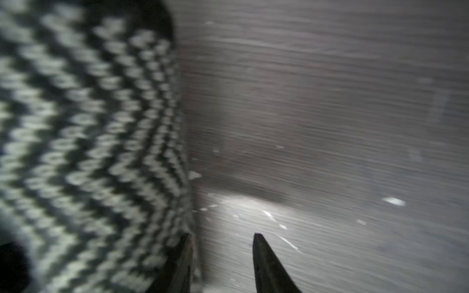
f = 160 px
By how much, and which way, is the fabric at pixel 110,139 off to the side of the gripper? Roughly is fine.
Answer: Left by 4cm.
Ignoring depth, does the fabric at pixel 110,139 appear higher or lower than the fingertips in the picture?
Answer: Higher.
